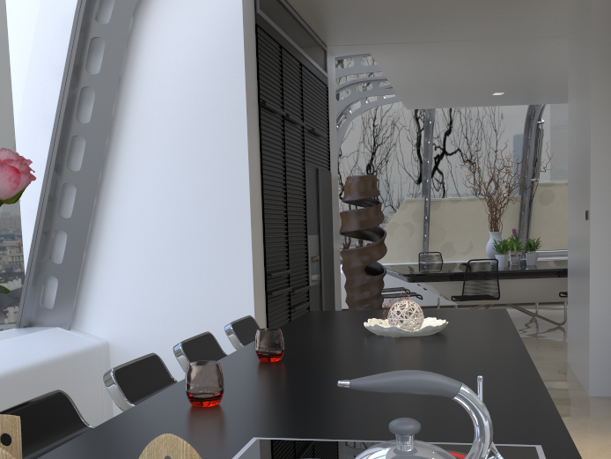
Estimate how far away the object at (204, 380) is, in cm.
193.5
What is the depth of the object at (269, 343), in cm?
256.9
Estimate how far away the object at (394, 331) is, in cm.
315.1
